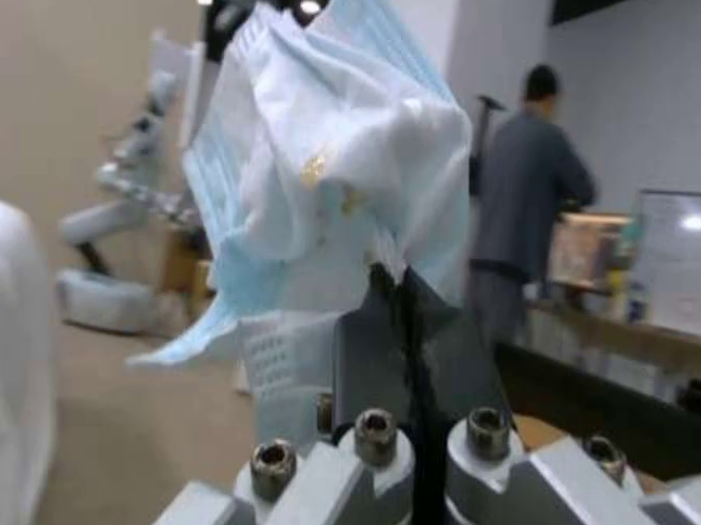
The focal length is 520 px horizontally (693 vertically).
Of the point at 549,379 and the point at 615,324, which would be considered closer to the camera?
the point at 549,379

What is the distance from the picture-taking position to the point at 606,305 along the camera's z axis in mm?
2681

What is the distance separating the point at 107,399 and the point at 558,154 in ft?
7.033

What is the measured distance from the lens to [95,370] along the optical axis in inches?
92.79

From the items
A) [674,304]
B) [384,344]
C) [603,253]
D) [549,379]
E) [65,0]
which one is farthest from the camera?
[65,0]

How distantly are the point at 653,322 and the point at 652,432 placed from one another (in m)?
1.204

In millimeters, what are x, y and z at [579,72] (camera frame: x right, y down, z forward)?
(2232, -1388, 5065)

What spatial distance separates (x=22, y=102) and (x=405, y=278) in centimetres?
389.6

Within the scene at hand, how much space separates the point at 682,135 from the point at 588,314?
232.6cm

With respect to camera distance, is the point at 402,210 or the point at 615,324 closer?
the point at 402,210

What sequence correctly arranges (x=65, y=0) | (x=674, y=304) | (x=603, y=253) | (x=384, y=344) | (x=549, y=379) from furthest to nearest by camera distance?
(x=65, y=0) > (x=603, y=253) > (x=674, y=304) > (x=549, y=379) > (x=384, y=344)

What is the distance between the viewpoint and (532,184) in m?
2.457

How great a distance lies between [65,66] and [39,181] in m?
0.593

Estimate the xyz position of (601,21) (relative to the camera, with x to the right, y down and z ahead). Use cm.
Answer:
(239.7, -172.1, 497.6)

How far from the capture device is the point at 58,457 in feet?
4.964

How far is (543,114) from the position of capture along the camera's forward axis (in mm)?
2533

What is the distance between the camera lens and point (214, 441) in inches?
75.14

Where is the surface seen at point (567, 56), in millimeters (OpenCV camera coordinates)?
(2169, -1538, 5191)

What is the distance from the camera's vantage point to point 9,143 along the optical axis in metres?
3.293

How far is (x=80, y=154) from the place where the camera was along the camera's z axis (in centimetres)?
346.0

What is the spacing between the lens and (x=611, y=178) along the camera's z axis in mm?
4566

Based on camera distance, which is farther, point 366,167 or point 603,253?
point 603,253

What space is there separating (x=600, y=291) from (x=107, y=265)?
302.1cm
